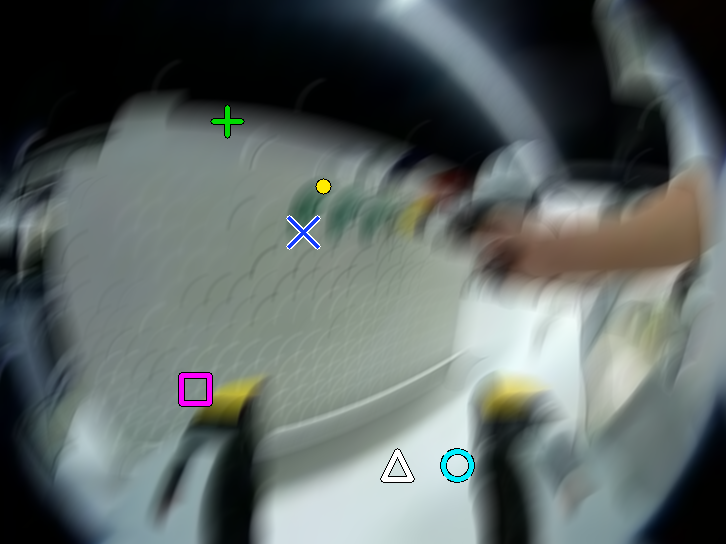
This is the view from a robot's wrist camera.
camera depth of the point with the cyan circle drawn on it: 23 centimeters
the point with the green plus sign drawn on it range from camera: 200 centimeters
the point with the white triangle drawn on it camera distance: 24 centimeters
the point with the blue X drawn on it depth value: 26 centimeters
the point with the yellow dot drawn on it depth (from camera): 27 centimeters
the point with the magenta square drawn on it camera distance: 20 centimeters
